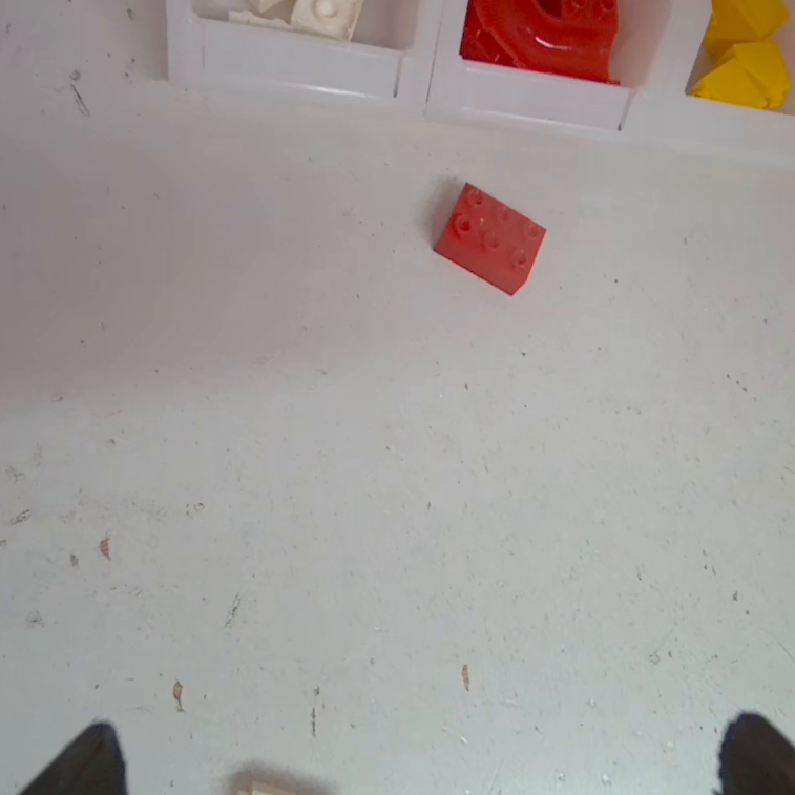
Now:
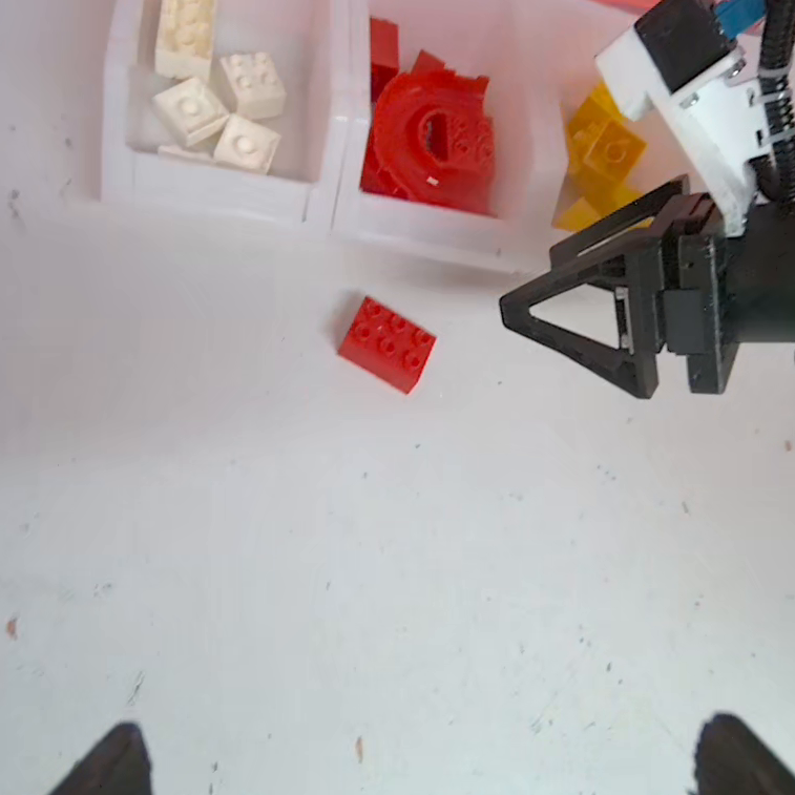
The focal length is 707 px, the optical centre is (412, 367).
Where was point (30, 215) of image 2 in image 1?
[95, 99]
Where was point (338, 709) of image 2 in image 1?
[442, 635]
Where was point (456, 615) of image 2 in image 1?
[567, 539]
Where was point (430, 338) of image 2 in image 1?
[539, 231]
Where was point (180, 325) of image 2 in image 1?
[261, 220]
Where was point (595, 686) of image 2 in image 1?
[720, 616]
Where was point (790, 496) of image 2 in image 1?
out of view
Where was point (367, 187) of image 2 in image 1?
[467, 52]
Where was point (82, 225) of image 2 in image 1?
[150, 108]
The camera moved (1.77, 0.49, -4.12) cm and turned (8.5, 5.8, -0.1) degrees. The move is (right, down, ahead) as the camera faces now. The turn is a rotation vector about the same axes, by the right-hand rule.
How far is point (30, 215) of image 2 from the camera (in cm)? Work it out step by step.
Same point in image 1: (95, 99)
Lens distortion: small, but non-square pixels can throw off triangulation
Depth by eye ≈ 37.8 cm
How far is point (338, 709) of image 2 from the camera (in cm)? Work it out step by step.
Same point in image 1: (442, 635)
Lens distortion: small, but non-square pixels can throw off triangulation
Depth by eye ≈ 33.7 cm
